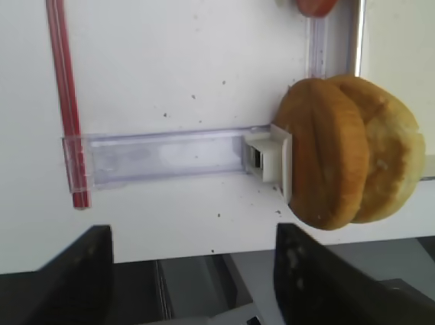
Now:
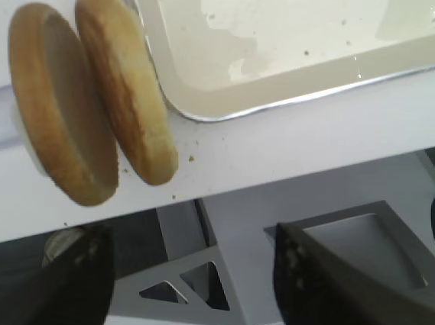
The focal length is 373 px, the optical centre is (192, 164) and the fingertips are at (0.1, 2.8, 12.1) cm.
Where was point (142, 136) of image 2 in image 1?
[399, 181]
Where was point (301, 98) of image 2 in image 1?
out of view
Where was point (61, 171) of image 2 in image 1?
[355, 196]
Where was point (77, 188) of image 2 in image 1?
[350, 210]
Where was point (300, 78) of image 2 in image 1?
out of view
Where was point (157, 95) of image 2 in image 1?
[424, 154]
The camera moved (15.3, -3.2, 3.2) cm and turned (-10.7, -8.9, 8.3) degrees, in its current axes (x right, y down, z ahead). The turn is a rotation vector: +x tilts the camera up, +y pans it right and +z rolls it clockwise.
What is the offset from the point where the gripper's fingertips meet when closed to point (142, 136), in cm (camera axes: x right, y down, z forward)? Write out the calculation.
Match in image 1: (399, 181)
Lens distortion: small
With the camera's turn undone = (399, 181) rotated by (10.7, 8.9, -8.3) degrees = (482, 70)
Parallax in x = 482 − 142 = 340 px
Pixels from centre = 482 − 192 = 290 px
Depth = (focal length × move right − pixels from centre × move ahead) / parallax = (373 × 15.3 − 290 × 3.2) / 340 = (5706.9 − 928) / 340 = 4778.9 / 340 = 14.1 cm
Right of the camera = (x − centre x) × depth / focal length = (142 − 192) × 14.1 / 373 = -1.9 cm
Down from the camera = (y − centre y) × depth / focal length = (136 − 164) × 14.1 / 373 = -1.1 cm
Offset = (right, down, depth) − fingertips = (-1.9, -1.1, 14.1) − (0.1, 2.8, 12.1) = (-2.0, -3.9, 2.0) cm
Between the fingers? no
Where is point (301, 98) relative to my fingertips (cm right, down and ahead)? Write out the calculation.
Match in image 1: out of view, so can't triangulate
Estimated depth ≈ 19.6 cm
Right of the camera = (x − centre x) × depth / focal length = (301 − 192) × 19.6 / 373 = 5.7 cm
Down from the camera = (y − centre y) × depth / focal length = (98 − 164) × 19.6 / 373 = -3.5 cm
Offset = (right, down, depth) − fingertips = (5.7, -3.5, 19.6) − (0.1, 2.8, 12.1) = (5.6, -6.3, 7.5) cm
Between the fingers? no
